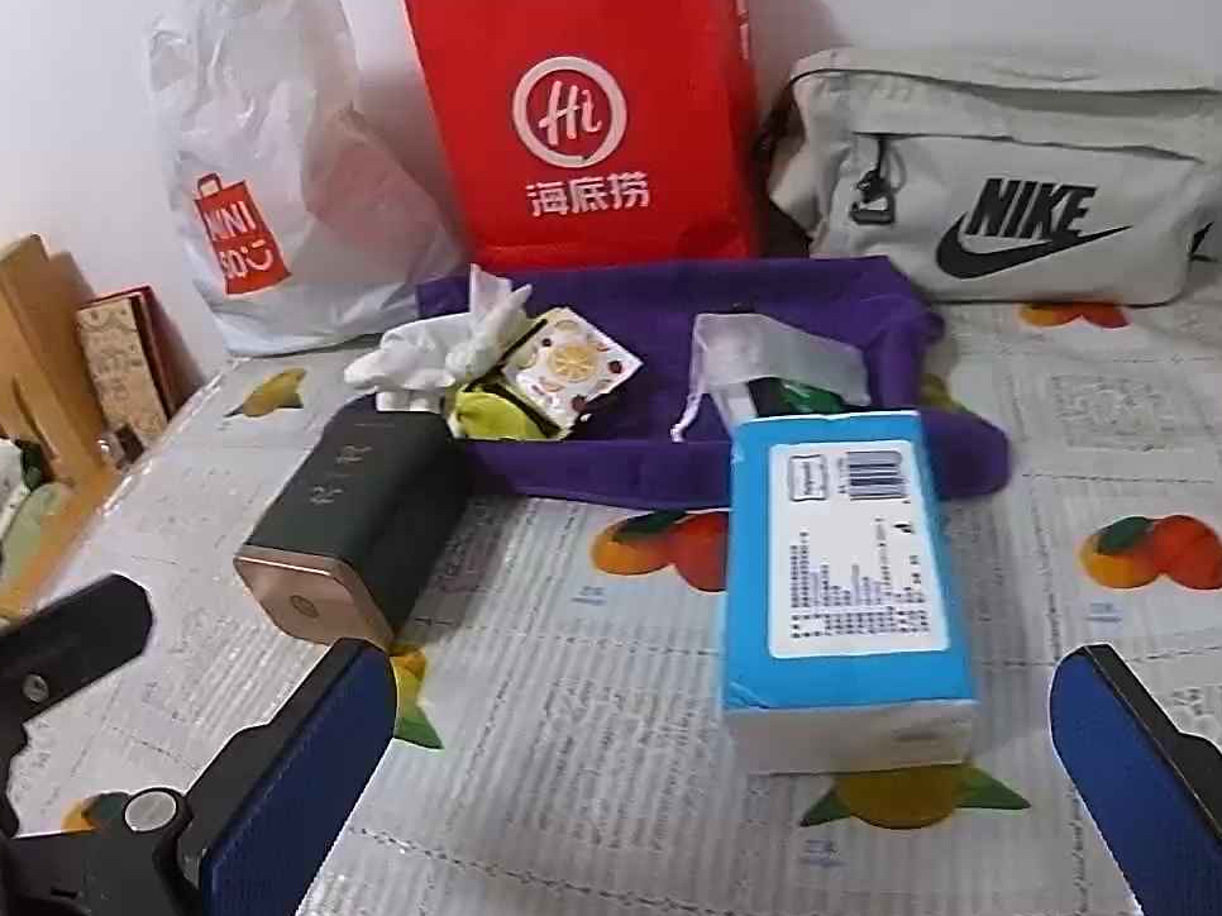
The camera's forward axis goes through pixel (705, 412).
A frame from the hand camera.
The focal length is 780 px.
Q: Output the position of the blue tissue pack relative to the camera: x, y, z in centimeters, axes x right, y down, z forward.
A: (4.4, 6.2, 28.5)
